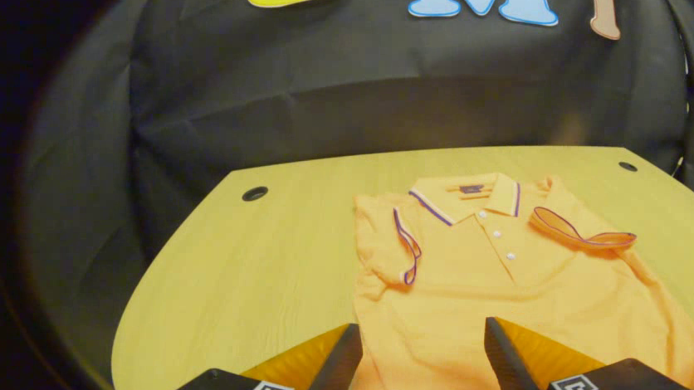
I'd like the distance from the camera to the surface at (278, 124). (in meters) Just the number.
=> 0.634
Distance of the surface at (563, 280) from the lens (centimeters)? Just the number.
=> 19.7
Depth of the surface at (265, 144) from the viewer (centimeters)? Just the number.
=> 67.1
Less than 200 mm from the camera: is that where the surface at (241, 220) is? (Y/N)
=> N
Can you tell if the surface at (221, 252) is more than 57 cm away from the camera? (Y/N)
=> N
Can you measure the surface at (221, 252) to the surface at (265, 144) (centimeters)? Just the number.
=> 39.0
